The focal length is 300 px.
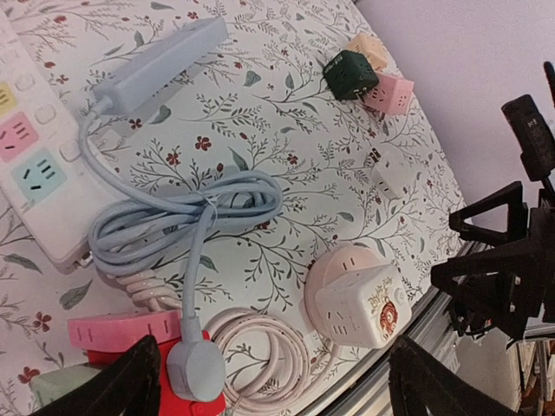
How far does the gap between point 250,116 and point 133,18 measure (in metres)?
0.192

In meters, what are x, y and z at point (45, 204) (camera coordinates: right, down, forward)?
(-0.157, 0.000, 0.161)

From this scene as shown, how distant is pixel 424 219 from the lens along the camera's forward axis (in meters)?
0.446

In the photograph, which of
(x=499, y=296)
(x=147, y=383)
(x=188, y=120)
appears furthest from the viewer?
(x=188, y=120)

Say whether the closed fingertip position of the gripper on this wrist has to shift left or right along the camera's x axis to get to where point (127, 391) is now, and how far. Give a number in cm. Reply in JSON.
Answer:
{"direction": "left", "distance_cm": 4.3}

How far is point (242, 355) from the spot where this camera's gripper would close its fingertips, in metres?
0.160

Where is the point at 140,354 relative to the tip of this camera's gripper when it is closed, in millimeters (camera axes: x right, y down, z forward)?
(-42, -5, -15)

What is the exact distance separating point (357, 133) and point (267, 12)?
247 millimetres

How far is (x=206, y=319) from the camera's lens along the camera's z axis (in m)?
0.226

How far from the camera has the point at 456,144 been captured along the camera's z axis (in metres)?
0.612

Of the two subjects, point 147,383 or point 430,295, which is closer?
point 147,383

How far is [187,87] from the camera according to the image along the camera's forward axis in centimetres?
28.8

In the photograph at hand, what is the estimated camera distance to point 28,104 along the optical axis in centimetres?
16.8

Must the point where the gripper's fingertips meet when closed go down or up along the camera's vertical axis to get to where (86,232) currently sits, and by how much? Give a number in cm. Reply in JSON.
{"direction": "up", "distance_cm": 3.3}

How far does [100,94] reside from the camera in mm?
203

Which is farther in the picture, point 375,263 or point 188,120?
point 375,263

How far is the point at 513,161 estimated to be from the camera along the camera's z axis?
0.512m

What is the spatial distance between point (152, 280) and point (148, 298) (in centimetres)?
1.3

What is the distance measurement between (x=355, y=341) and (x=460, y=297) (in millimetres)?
89

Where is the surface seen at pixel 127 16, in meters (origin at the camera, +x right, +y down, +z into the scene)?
(-0.176, -0.223, 0.275)

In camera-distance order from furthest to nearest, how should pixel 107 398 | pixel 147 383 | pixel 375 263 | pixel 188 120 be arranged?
pixel 375 263 → pixel 188 120 → pixel 147 383 → pixel 107 398

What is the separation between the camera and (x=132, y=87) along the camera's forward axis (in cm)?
20.6

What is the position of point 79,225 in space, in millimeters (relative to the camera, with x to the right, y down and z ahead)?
(-133, 15, 170)

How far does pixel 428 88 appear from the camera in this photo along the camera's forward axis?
0.628 m

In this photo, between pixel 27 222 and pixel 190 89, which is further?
pixel 190 89

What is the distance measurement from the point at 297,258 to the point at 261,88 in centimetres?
20.6

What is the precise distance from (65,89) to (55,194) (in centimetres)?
12.1
